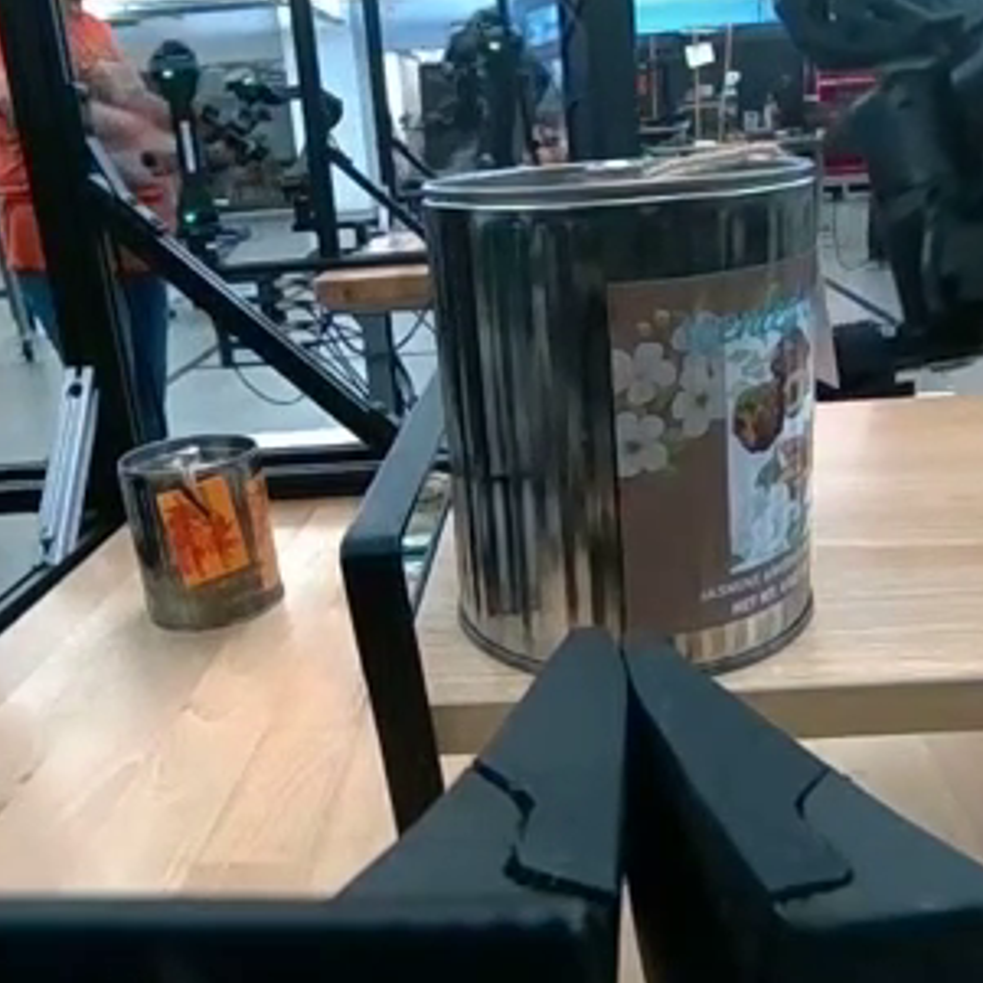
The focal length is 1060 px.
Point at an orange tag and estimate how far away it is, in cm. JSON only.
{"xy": [207, 540], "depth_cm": 55.1}
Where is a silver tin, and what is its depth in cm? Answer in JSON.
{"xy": [547, 233], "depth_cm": 17.0}
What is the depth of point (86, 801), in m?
0.427
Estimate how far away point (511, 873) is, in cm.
6.0
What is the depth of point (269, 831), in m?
0.399
